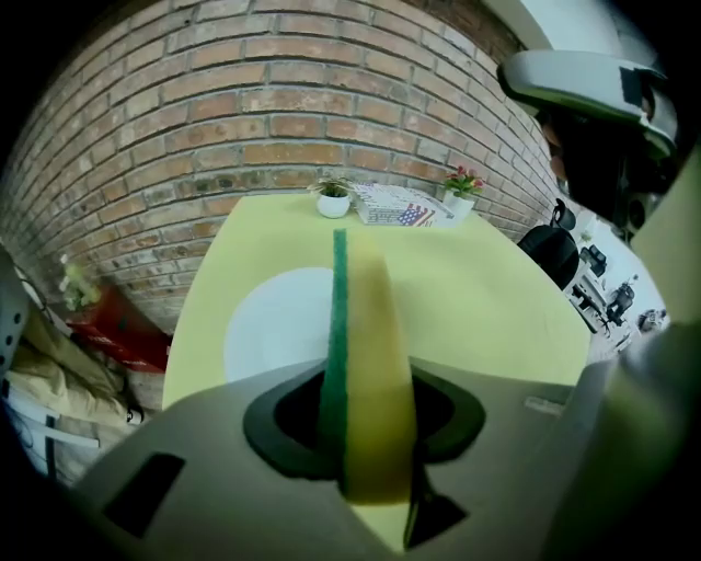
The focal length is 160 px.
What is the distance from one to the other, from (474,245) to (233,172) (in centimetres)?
59.2

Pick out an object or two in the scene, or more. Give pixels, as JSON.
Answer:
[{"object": "cloth", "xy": [366, 362]}]

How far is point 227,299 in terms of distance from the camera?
153 mm

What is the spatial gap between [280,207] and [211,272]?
0.661ft

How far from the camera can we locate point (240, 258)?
19.8cm

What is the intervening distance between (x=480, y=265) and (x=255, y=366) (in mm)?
380

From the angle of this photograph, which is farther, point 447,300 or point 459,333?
point 447,300

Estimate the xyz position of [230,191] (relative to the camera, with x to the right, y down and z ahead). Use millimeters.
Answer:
(-305, -214, 322)

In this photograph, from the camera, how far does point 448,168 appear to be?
433 millimetres

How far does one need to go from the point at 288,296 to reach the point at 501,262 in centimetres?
43.9

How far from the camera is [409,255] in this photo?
0.26m

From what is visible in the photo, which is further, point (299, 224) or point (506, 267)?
point (506, 267)

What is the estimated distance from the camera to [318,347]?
0.14 m

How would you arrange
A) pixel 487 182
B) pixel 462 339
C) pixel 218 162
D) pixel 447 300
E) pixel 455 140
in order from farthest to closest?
pixel 487 182 → pixel 455 140 → pixel 218 162 → pixel 447 300 → pixel 462 339

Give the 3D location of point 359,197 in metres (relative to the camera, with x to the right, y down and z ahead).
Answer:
(0.010, -0.166, 0.319)

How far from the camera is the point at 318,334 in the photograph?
0.470 feet

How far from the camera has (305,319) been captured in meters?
0.15

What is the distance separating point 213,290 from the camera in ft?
0.51
